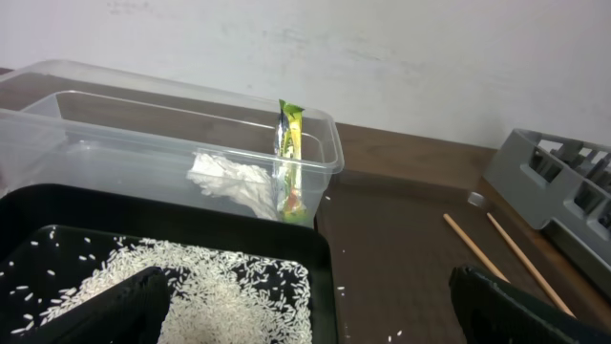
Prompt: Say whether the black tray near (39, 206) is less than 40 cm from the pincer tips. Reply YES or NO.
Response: YES.

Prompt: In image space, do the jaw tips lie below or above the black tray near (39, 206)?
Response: Below.

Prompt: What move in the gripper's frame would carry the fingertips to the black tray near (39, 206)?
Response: 23.0 cm to the left / 7.0 cm down / 15.2 cm forward.

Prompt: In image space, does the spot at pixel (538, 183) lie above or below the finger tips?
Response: Above.

